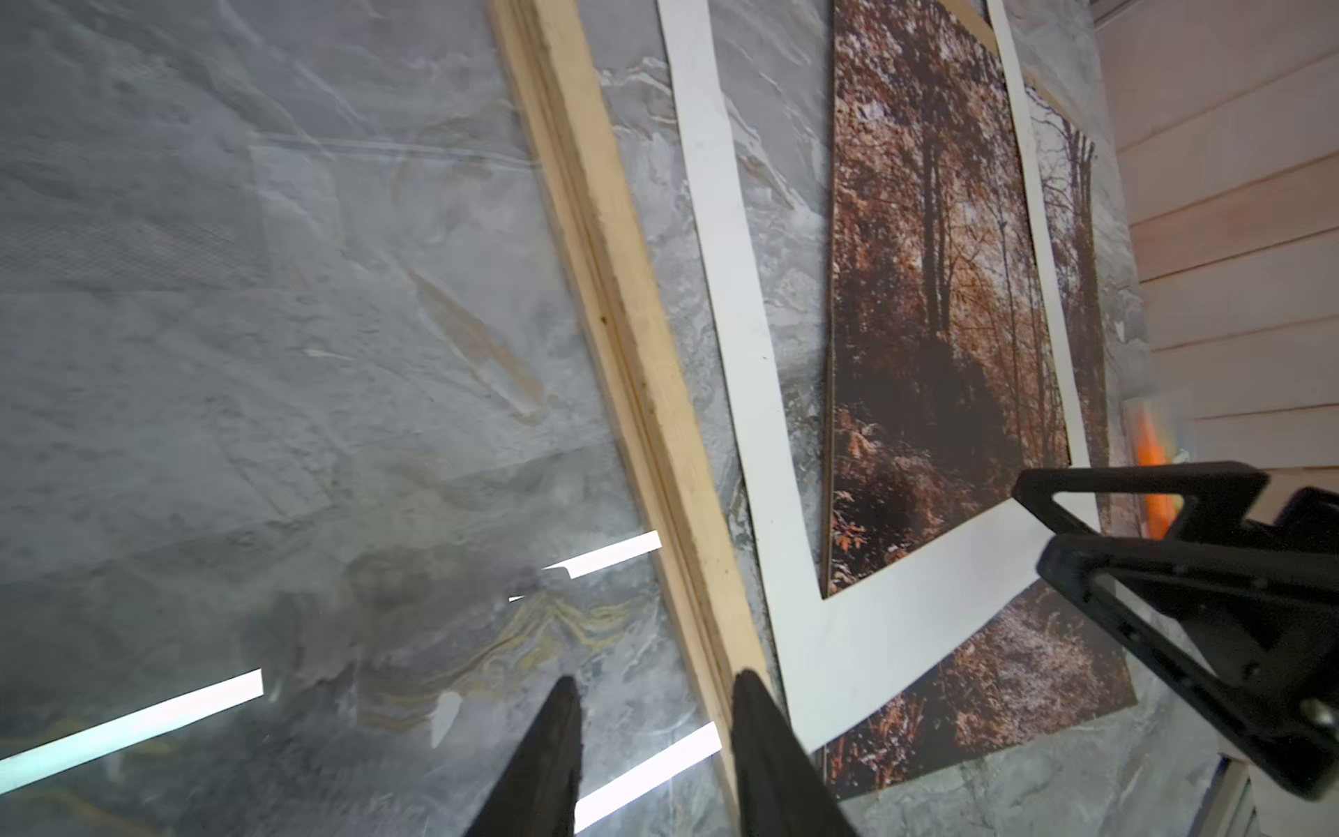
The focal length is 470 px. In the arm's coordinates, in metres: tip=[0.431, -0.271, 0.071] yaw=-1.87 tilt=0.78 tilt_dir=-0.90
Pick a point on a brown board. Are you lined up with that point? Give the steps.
Brown board: at (946, 413)
Spot straight below the gripper: (561, 638)
Offset right in the picture ≈ 0.205 m
Offset up in the picture ≈ 0.082 m
Picture right, in the arm's axes = (cos(yaw), sin(yaw)) = (cos(-1.87), sin(-1.87)) = (-0.295, -0.956)
Picture up, in the arm's axes = (-sin(yaw), cos(yaw)) = (0.956, -0.295)
Move = offset right × picture right + offset up × picture up = 0.205 × (-0.295, -0.956) + 0.082 × (0.956, -0.295) = (0.018, -0.220) m
Target = tip + move = (0.431, -0.271) + (0.018, -0.220) = (0.449, -0.491) m
Distance to move = √(0.018² + (-0.220)²) = 0.221 m
Lined up (within 0.02 m)? 0.221 ≥ 0.02, so no
